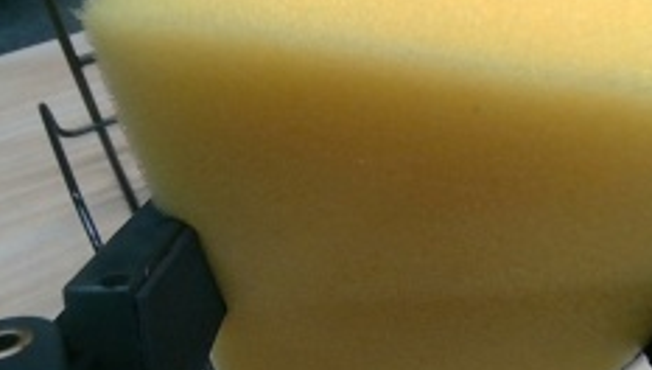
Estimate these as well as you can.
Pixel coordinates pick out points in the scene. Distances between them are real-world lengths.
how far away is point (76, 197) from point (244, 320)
Roughly 0.14 m

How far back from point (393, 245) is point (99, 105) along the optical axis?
Roughly 0.25 m

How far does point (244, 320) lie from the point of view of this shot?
Roughly 0.09 m

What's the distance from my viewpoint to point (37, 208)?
Roughly 0.27 m

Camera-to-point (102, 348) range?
Roughly 0.07 m

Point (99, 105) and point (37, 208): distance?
Roughly 0.07 m

